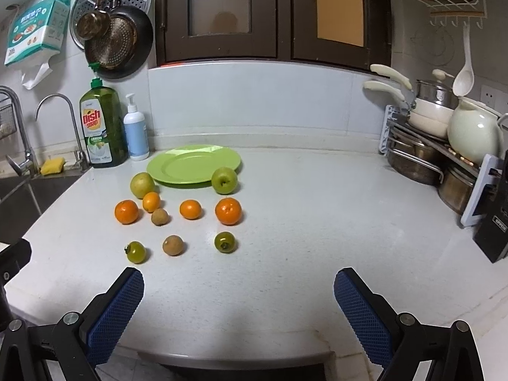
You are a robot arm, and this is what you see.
Before grasping, the arm should get the dish soap bottle at (100, 104) into the image centre. Should the camera yaw left or right?
Left.
Suppose an object were set at the exact midpoint of the green apple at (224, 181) and the dish soap bottle at (100, 104). Would it show up left of the green apple in the image?
Yes.
